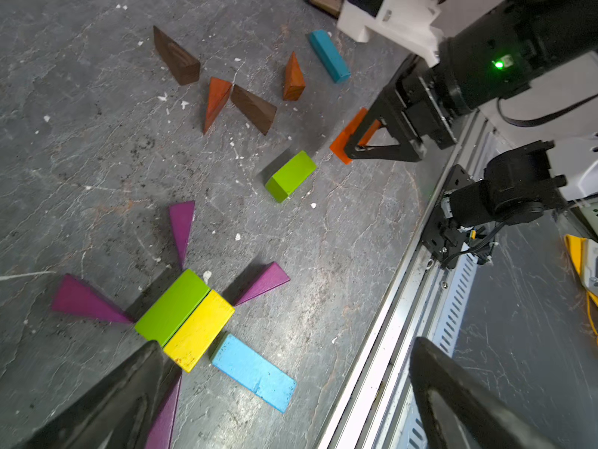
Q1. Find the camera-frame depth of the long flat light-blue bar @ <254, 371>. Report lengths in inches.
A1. 9.5 in.

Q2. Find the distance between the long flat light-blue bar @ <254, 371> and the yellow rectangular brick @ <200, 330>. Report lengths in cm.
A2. 6.8 cm.

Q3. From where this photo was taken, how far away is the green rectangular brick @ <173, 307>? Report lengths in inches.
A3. 8.6 in.

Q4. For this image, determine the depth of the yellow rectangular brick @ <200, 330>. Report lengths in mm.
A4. 221 mm.

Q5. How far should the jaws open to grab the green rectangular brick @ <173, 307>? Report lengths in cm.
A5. 2.9 cm.

